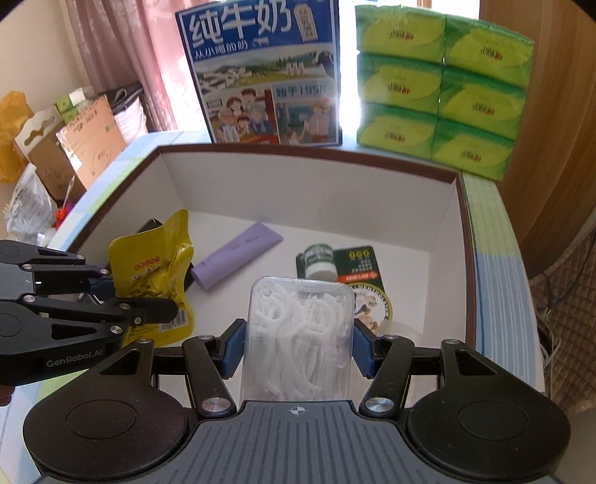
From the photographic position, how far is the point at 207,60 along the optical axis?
12.56 inches

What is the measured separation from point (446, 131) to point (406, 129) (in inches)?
2.59

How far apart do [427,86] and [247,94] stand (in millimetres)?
269

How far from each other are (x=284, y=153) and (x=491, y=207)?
310 mm

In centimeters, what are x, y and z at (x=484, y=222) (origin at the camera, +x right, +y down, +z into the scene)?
(25.8, -4.8, 32.1)

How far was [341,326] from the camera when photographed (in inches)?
4.95

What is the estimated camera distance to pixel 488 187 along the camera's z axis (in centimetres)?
36.1

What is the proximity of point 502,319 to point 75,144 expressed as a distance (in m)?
1.392

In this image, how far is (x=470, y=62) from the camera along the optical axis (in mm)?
255

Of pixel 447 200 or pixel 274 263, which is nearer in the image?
pixel 447 200

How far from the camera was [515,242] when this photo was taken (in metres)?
0.295

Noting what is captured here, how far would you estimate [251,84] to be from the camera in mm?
359

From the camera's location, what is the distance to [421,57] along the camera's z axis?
286mm

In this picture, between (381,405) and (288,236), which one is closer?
(381,405)

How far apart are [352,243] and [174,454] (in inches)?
11.74

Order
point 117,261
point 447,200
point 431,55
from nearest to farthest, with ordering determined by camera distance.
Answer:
point 117,261 → point 447,200 → point 431,55

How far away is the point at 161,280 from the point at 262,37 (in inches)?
13.63

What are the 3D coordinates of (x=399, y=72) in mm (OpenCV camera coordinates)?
(149, -269, 319)

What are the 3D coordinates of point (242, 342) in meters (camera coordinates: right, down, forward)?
(-0.024, 0.037, 0.116)

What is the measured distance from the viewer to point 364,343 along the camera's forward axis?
0.343 feet

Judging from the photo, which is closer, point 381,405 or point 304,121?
point 381,405

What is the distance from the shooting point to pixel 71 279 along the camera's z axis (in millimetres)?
146

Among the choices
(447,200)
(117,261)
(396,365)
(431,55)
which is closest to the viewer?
(396,365)
